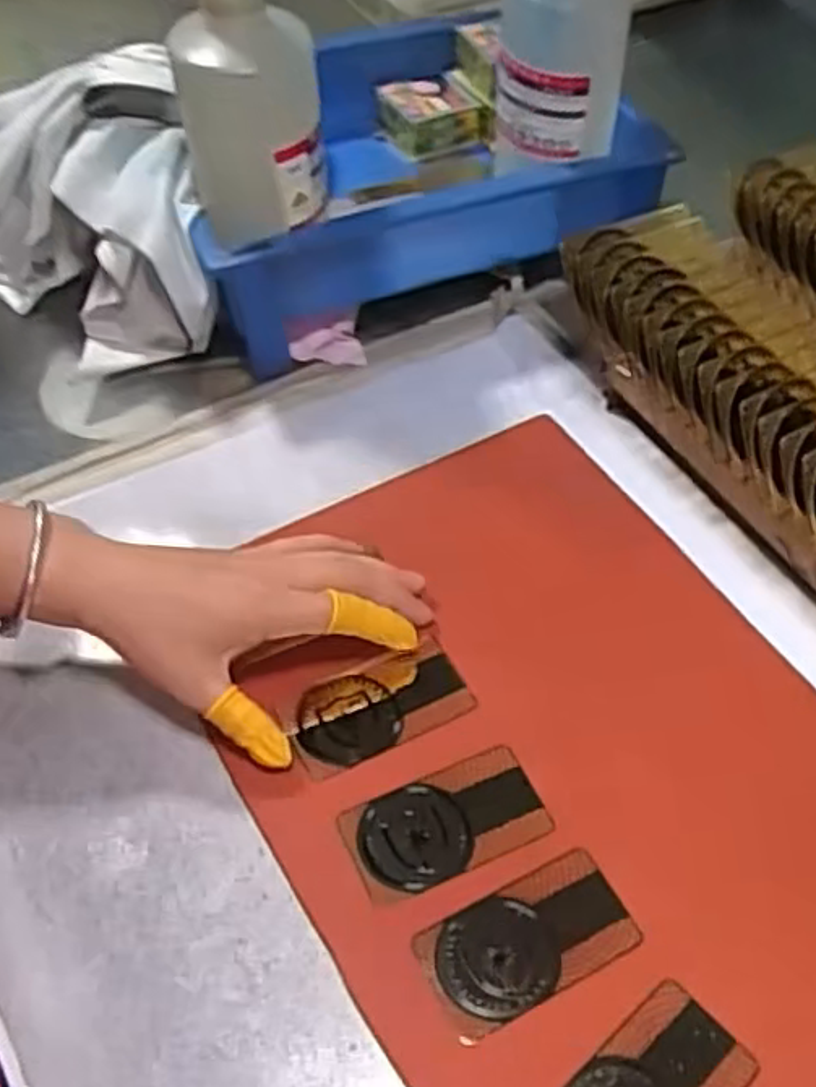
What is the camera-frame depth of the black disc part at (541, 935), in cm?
41.3
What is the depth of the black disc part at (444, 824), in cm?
44.0
